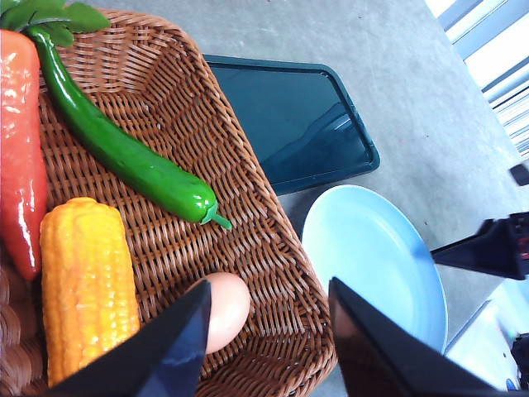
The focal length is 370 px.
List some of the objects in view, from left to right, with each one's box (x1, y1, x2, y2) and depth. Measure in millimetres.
1. brown wicker basket: [0, 10, 336, 397]; 313 mm
2. red chili pepper: [0, 30, 46, 280]; 216 mm
3. yellow corn cob: [41, 198, 139, 385]; 191 mm
4. brown egg: [191, 272, 250, 354]; 248 mm
5. dark teal tray: [205, 55, 379, 194]; 448 mm
6. light blue plate: [303, 185, 447, 352]; 419 mm

